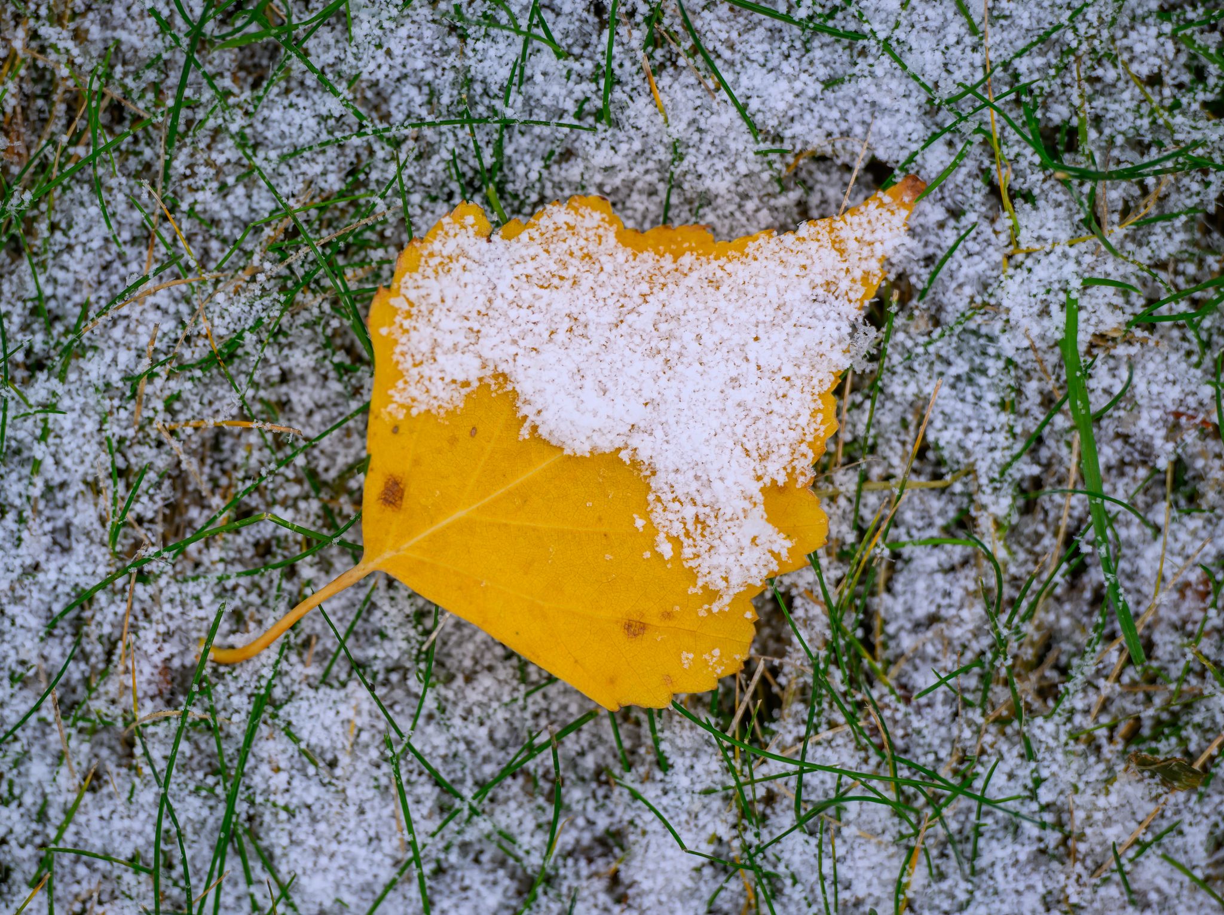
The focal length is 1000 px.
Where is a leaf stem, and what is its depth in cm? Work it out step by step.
Position in the image: (291, 617)
Edges: (218, 663), (372, 565)
Size in pixels = sqrt((372 - 218)**2 + (663 - 565)**2) = 183 px
Real size ~ 1.6 cm
Distance from the camera = focal length * real size / size in pixels = 1000 * 1.6 / 183 = 8.7 cm
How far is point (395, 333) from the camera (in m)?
0.083
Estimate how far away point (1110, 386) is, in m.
0.094
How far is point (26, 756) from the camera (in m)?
0.096
